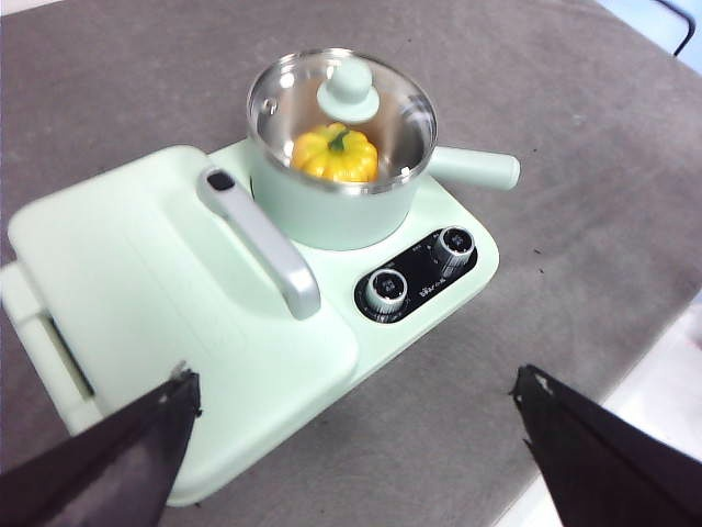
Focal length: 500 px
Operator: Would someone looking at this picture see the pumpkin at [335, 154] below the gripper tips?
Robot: no
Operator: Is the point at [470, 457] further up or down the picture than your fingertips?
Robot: down
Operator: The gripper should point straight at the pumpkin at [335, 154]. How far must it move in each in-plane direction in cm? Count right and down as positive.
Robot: (-2.2, -0.9)
